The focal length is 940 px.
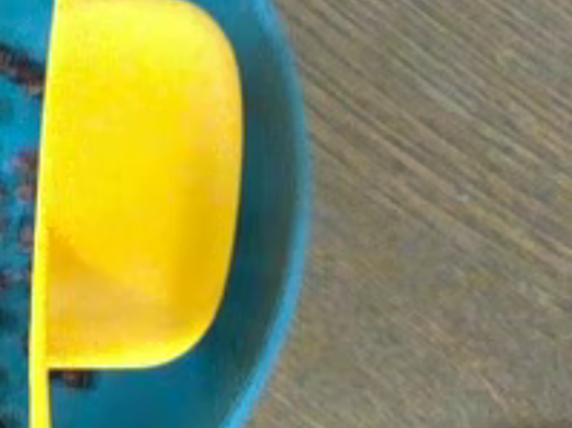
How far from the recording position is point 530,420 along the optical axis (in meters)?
0.279

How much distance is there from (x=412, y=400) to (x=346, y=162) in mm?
70

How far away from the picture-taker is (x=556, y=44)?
0.988 ft

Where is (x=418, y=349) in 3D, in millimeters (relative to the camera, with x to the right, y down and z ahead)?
(36, 38, 277)

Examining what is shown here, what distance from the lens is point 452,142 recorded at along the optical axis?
290 mm

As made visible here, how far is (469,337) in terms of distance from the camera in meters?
0.280

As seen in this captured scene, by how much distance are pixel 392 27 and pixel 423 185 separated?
4.8cm

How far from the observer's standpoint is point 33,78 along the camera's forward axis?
22.6 cm

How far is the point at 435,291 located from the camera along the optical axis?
28.1cm

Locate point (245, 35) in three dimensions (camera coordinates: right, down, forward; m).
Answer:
(-0.008, -0.033, 0.178)

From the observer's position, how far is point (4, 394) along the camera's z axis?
216mm

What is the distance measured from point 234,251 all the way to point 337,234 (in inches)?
3.80

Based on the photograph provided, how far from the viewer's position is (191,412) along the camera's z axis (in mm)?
177

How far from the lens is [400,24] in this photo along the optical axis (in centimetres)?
29.4

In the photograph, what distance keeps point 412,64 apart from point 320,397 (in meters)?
0.102

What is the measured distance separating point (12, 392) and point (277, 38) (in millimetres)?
107

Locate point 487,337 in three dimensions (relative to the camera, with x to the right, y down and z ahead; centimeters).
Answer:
(5.5, 3.5, 28.1)
